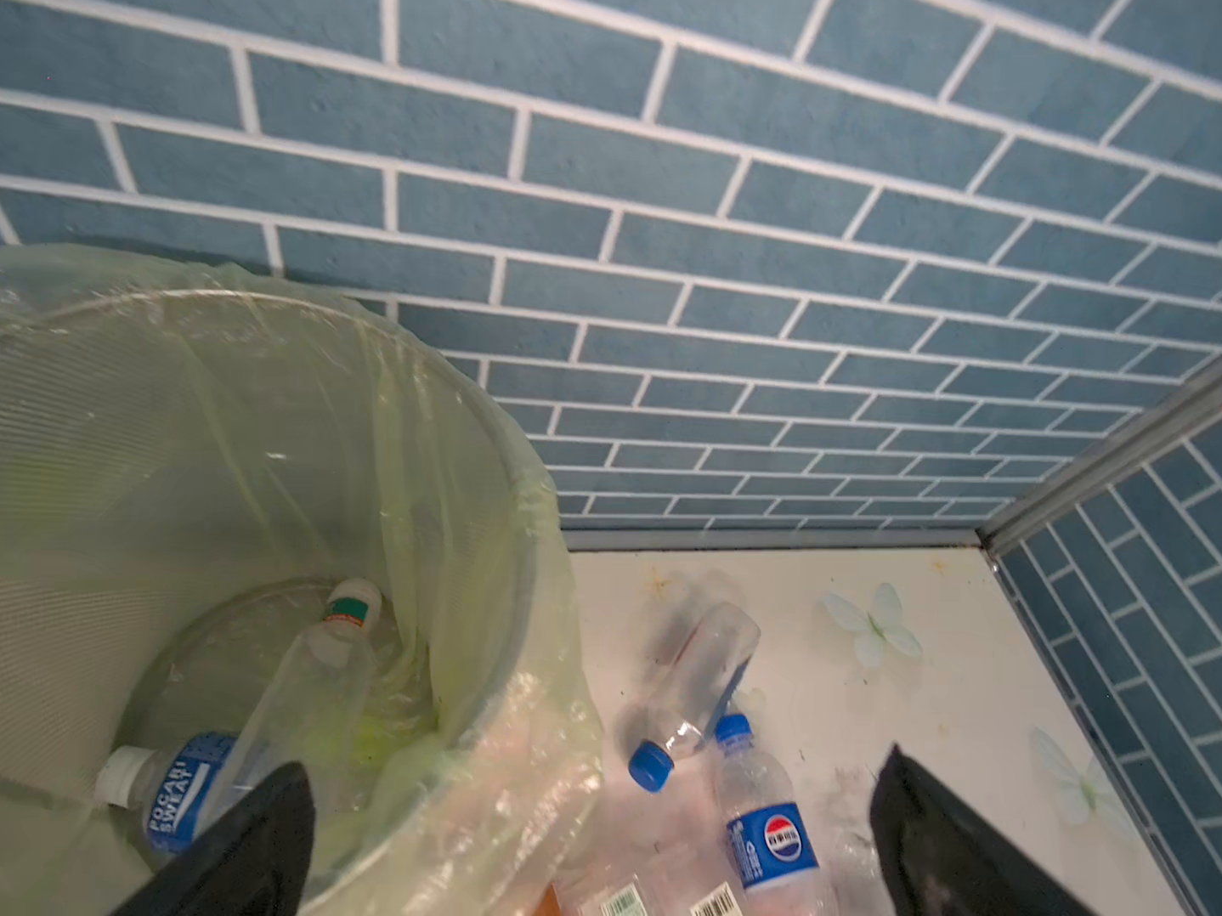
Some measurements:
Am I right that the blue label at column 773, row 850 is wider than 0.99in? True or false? true
